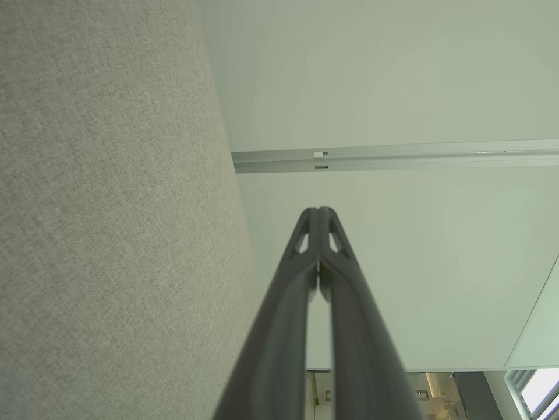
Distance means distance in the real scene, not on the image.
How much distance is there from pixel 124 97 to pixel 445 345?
1.30m

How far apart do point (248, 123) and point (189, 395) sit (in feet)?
1.88

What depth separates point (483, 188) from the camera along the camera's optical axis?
2.276ft

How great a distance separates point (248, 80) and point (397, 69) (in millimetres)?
331

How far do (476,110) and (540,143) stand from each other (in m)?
0.19

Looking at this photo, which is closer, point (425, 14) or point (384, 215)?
point (425, 14)

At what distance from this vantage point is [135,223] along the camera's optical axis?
0.21 meters

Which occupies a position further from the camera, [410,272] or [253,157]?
[410,272]

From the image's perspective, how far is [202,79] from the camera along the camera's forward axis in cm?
32.3

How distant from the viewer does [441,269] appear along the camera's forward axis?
86.2cm

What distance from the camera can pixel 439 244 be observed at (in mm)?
812

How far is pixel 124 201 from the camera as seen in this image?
0.20 meters

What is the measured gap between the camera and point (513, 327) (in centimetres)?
94.8

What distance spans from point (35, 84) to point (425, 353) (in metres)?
1.36

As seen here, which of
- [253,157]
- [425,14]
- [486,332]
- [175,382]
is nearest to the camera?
[175,382]

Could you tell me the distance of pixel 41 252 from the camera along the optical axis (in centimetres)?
15.0

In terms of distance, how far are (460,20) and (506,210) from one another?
50.6cm

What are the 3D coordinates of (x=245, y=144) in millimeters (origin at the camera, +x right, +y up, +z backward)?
(-84, 168, -737)

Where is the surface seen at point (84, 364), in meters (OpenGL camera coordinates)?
(-0.112, -0.089, -0.174)

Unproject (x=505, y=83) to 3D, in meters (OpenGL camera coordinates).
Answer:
(0.495, 0.278, -0.555)

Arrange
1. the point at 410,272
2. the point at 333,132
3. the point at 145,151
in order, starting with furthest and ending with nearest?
the point at 410,272 → the point at 333,132 → the point at 145,151

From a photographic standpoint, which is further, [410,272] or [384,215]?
[410,272]

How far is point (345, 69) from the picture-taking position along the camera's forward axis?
0.60 m
